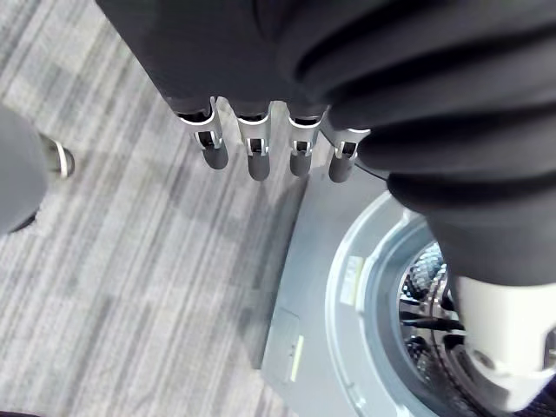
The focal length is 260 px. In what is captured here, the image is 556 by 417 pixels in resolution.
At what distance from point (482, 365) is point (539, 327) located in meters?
0.036

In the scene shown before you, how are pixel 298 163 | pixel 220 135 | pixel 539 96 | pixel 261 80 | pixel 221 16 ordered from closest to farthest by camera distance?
pixel 539 96, pixel 221 16, pixel 261 80, pixel 220 135, pixel 298 163

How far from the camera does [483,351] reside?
92mm

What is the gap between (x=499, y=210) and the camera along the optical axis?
44 millimetres

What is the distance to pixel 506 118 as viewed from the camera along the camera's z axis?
0.042 m

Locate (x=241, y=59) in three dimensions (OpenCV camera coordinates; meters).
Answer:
(-0.012, -0.043, 0.071)

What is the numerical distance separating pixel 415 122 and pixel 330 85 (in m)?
0.021

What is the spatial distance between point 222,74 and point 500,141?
0.072 metres

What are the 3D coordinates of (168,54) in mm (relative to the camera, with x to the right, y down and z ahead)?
(-32, -45, 72)

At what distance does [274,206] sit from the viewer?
2.054 ft

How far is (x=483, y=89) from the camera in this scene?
0.137 ft

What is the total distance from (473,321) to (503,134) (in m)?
0.065

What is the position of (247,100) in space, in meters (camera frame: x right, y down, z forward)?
(-0.014, -0.042, 0.094)

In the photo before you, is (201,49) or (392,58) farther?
(201,49)

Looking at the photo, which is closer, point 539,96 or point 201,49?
point 539,96

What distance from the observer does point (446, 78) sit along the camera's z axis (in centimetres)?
4.3

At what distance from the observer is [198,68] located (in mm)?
78

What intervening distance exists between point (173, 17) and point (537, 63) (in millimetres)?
72

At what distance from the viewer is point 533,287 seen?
0.208 ft

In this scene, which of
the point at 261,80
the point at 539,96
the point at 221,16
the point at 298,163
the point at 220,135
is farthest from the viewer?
the point at 298,163

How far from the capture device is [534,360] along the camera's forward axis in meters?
0.086

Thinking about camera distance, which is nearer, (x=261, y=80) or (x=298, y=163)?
(x=261, y=80)

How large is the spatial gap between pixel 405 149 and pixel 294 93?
49mm
